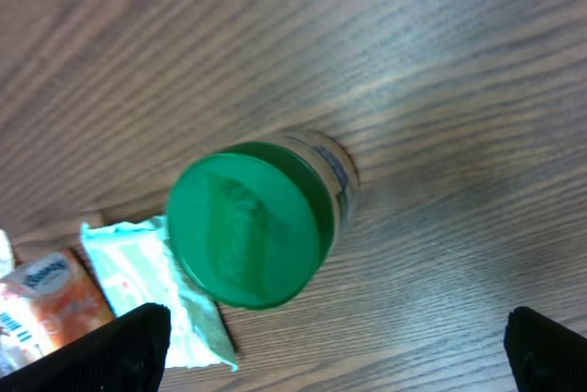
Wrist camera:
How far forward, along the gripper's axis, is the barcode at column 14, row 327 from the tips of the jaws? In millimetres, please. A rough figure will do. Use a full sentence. Moving straight along its axis, the tool tip reaches the level of the barcode at column 14, row 327 after 101 mm.
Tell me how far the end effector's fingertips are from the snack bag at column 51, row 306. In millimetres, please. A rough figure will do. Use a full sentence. Measured at the fingertips, my distance to the snack bag at column 51, row 306 is 249 mm.
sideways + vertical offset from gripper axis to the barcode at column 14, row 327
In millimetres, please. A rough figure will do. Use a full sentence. The alignment correction needed for the barcode at column 14, row 327 in the end effector's frame is 216 mm left and 105 mm down.
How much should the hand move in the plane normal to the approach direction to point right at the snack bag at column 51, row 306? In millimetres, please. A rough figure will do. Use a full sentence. The alignment correction needed for the snack bag at column 51, row 306 in the gripper's frame is 198 mm left and 98 mm down.
